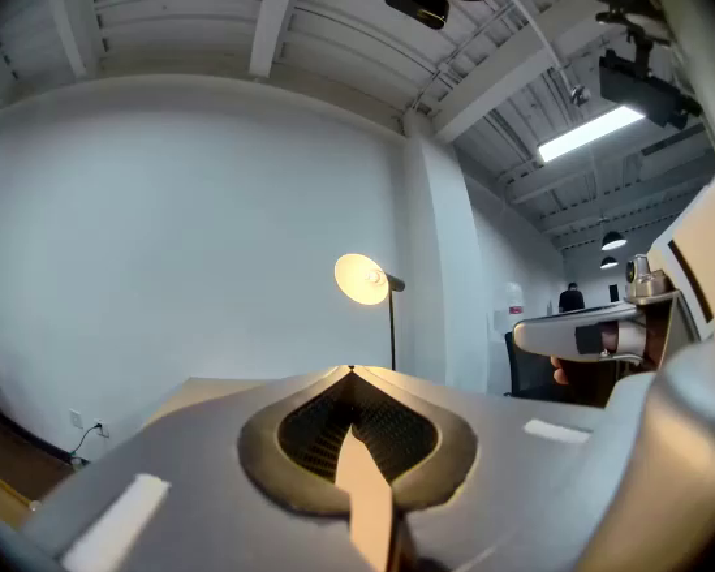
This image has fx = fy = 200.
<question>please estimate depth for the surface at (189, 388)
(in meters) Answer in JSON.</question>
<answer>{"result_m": 0.624}</answer>
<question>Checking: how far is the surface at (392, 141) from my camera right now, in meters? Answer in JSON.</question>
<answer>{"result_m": 1.520}</answer>
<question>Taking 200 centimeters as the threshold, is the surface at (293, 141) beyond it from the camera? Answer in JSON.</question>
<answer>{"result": false}</answer>
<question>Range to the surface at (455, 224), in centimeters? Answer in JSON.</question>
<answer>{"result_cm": 134.6}</answer>
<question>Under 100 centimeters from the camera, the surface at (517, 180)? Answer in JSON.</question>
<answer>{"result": false}</answer>
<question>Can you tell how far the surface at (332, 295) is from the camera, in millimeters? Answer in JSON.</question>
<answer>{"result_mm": 1125}</answer>
